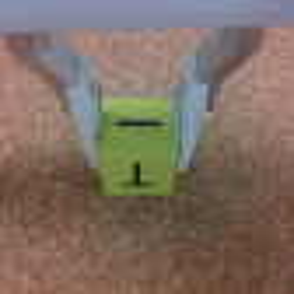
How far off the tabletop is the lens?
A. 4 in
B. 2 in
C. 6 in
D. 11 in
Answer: C
